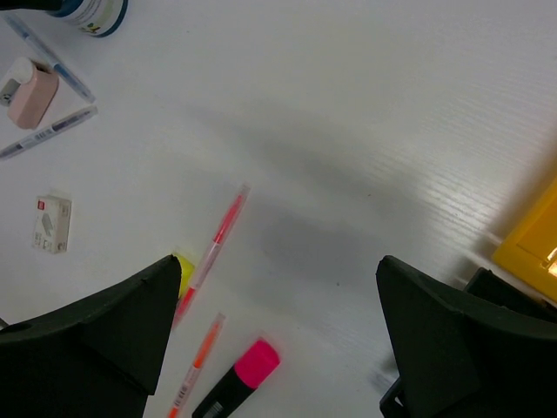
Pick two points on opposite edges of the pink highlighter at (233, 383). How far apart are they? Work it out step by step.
Real span ≈ 2.6 cm
Opposite edges: (225, 375), (247, 397)
Span in the image = √((247 - 225)² + (397 - 375)²) = 31 px
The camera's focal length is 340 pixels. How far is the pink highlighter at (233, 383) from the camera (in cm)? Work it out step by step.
Distance = focal length × real span / span in the image = 340 × 2.6 / 31 = 28.5 cm
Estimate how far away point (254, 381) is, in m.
0.280
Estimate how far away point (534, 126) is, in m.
0.221
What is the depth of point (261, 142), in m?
0.280
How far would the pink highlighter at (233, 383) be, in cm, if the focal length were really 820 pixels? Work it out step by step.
Distance = focal length × real span / span in the image = 820 × 2.6 / 31 = 68.8 cm
